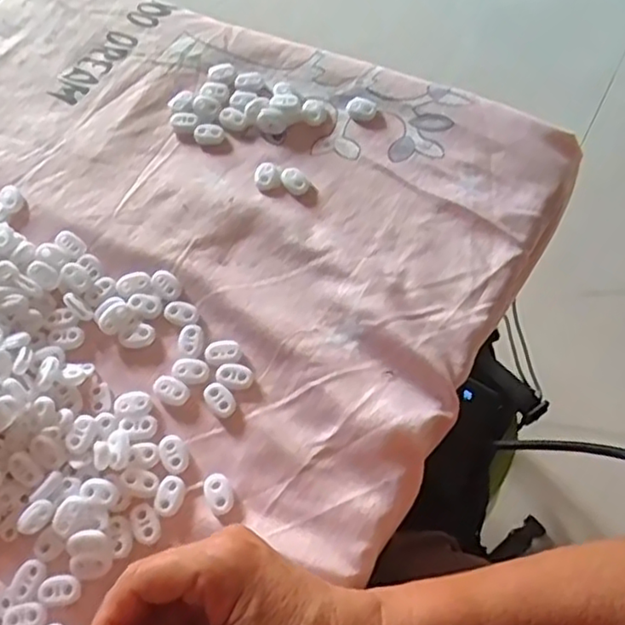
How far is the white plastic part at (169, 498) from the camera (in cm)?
36.6
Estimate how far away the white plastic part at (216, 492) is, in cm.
36.7
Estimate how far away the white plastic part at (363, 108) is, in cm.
48.5
